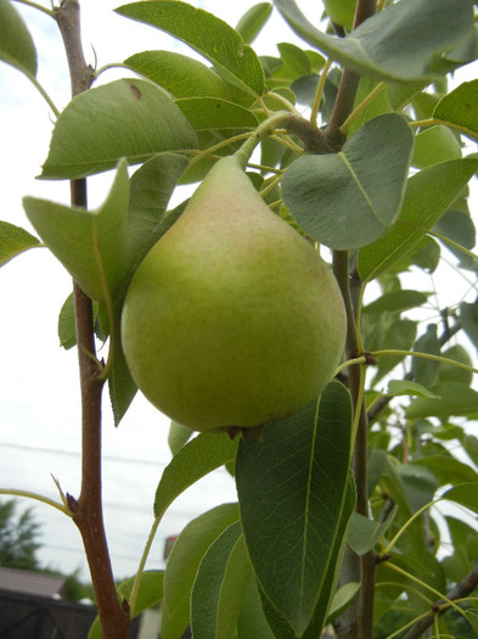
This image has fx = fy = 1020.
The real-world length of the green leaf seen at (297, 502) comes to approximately seventy-eight millimetres.
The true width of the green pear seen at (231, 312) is seventy-five millimetres.
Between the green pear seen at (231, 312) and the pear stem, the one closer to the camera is the green pear.
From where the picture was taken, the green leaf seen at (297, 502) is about three hundred twenty-three millimetres away.
